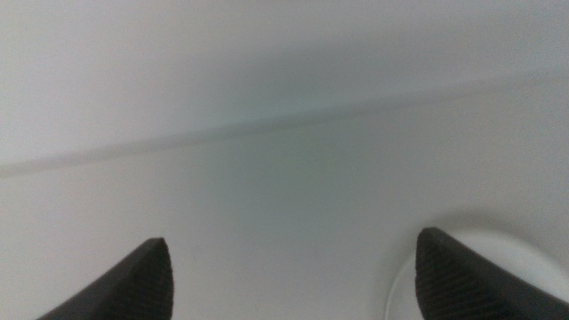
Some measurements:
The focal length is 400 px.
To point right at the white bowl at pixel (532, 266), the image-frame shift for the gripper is down.
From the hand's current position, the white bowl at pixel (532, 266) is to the right.
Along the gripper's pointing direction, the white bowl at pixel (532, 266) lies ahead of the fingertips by 23 centimetres.
